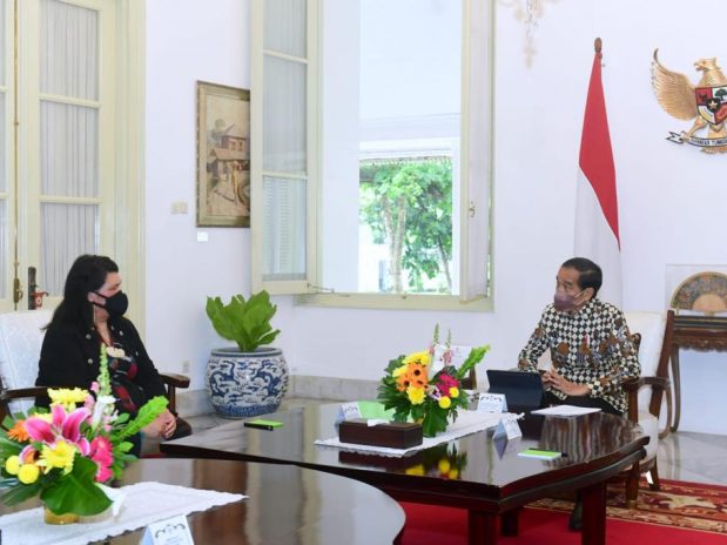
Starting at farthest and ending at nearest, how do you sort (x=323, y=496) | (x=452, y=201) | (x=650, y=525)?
(x=452, y=201) > (x=650, y=525) > (x=323, y=496)

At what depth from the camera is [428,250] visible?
38.8 ft

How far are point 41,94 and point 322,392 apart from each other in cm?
319

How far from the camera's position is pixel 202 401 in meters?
7.51

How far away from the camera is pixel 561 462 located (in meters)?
3.14

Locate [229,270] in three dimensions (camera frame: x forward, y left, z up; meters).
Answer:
(7.70, 0.98, 0.01)

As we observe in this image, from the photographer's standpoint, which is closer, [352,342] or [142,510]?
[142,510]

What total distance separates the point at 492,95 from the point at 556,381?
10.8 ft

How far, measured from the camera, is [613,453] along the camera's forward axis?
10.9ft

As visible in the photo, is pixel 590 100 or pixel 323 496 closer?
pixel 323 496

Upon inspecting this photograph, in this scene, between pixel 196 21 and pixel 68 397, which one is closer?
pixel 68 397

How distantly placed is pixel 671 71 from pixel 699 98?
270mm

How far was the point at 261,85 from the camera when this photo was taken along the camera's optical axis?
7.60m

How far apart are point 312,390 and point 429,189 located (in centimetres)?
409

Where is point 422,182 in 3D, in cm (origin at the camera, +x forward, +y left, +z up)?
(1170, -66, 100)

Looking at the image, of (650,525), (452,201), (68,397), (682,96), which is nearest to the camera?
(68,397)

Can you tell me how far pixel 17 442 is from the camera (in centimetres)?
213

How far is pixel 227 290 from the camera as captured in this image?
7681mm

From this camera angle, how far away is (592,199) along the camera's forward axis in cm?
682

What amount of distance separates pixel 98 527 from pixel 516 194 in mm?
5550

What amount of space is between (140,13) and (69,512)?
534 cm

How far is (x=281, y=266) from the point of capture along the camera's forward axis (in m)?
7.97

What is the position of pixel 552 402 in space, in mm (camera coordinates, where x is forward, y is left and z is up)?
(4783, -866, -595)
